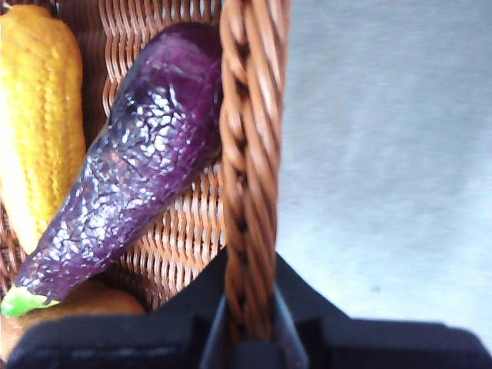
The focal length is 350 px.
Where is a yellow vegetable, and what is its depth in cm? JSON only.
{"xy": [38, 124], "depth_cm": 18.3}
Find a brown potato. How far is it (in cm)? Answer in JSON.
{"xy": [92, 300], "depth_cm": 20.2}
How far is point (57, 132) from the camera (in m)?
0.19
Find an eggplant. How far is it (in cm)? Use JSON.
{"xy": [138, 170], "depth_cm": 13.9}
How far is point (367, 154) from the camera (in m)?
0.27
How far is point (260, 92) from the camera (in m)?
0.08
